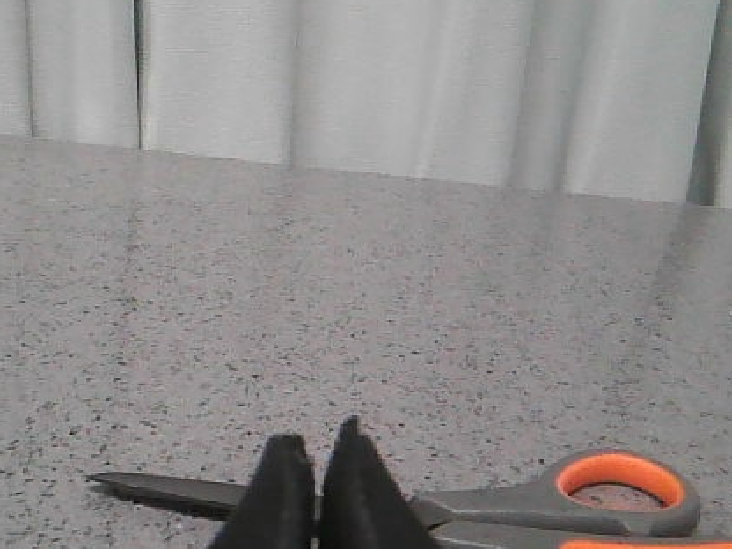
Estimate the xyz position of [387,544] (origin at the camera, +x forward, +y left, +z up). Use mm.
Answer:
(86, -2, -26)

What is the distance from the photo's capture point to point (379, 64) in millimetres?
610

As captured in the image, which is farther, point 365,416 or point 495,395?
point 495,395

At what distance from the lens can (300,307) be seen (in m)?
0.395

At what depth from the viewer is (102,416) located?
29.3 cm

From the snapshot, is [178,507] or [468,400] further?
[468,400]

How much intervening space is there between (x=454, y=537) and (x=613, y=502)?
0.234 feet

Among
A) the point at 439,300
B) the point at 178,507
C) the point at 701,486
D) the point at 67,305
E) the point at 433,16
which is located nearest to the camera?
the point at 178,507

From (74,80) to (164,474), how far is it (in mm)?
383

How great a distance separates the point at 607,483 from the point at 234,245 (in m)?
0.231

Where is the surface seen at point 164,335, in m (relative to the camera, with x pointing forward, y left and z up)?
(0.352, 0.083, -0.025)

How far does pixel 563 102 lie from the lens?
2.058 ft

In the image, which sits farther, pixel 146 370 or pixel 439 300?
pixel 439 300

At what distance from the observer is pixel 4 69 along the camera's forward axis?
22.14 inches

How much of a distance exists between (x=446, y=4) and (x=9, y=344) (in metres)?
0.368

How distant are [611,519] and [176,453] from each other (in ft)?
0.444

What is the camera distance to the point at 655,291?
1.555ft

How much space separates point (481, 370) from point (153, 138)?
328 millimetres

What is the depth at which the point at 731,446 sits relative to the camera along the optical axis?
335mm

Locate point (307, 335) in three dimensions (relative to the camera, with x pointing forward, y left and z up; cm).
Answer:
(37.0, 2.5, -2.6)

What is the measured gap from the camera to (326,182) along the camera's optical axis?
581 millimetres

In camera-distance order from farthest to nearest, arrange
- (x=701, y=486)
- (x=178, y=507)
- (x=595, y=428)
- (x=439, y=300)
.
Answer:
(x=439, y=300)
(x=595, y=428)
(x=701, y=486)
(x=178, y=507)

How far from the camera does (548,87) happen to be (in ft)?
2.065
